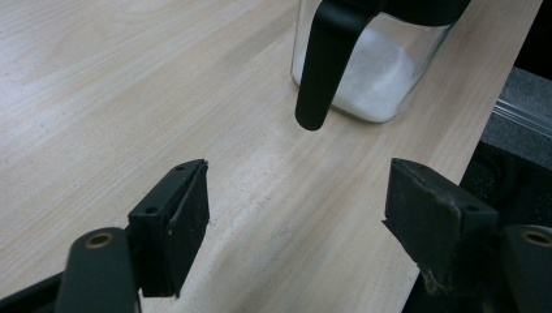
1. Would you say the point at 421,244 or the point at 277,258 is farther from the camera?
The point at 277,258.
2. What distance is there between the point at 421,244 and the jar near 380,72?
90 millimetres.
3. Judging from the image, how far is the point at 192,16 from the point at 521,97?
1182 millimetres.
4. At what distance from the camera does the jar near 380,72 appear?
138 millimetres.
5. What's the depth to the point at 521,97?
966 millimetres.
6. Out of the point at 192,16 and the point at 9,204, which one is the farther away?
The point at 192,16.
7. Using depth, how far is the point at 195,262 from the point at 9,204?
94 millimetres.
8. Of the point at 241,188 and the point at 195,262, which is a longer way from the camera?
The point at 241,188.
